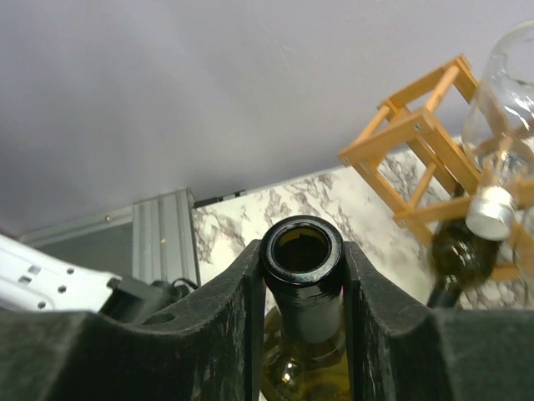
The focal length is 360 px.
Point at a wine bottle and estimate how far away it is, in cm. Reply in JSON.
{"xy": [462, 254], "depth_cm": 39.1}
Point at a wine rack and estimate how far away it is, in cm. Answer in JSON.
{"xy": [413, 129], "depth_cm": 34.3}
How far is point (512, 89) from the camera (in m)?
0.33
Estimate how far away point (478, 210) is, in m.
0.28
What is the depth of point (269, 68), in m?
0.52
